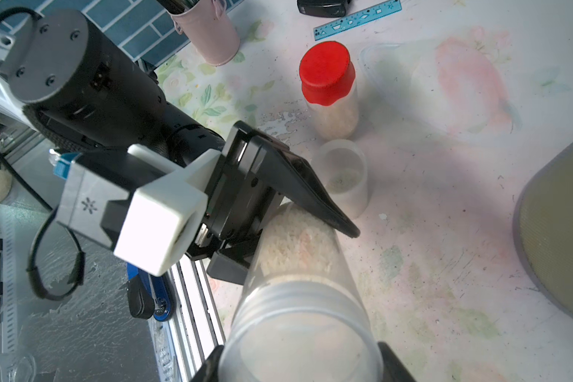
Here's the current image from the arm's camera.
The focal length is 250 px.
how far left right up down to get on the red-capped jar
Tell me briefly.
That's 3.8cm to the right and 9.3cm up.
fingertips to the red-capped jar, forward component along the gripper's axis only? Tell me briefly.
Something like 29.1cm.
